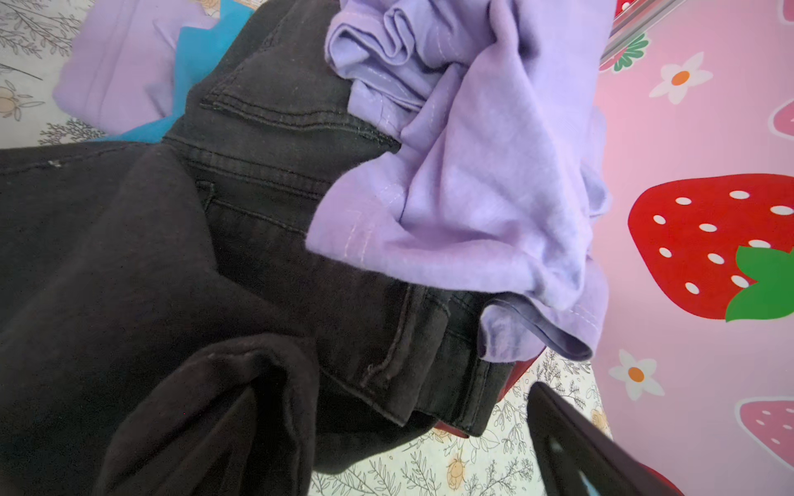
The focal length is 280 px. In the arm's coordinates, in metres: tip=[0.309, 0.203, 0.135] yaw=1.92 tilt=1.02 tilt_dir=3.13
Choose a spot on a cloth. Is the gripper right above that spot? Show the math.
Cloth: pixel (114, 88)
Going straight down, the gripper lands at: (344, 398)
Offset right in the picture ≈ -0.154 m
Offset up in the picture ≈ 0.179 m
Picture right, in the arm's axes = (cos(yaw), sin(yaw)) = (cos(1.92), sin(1.92)) = (-0.342, 0.940)
Picture up, in the arm's axes = (-sin(yaw), cos(yaw)) = (-0.940, -0.342)
Move = offset right × picture right + offset up × picture up = -0.154 × (-0.342, 0.940) + 0.179 × (-0.940, -0.342) = (-0.116, -0.206) m
Goal = tip + move = (0.309, 0.203) + (-0.116, -0.206) = (0.193, -0.003) m
Distance to move = √((-0.116)² + (-0.206)²) = 0.236 m
Lined up (within 0.02 m)? 0.236 ≥ 0.02, so no
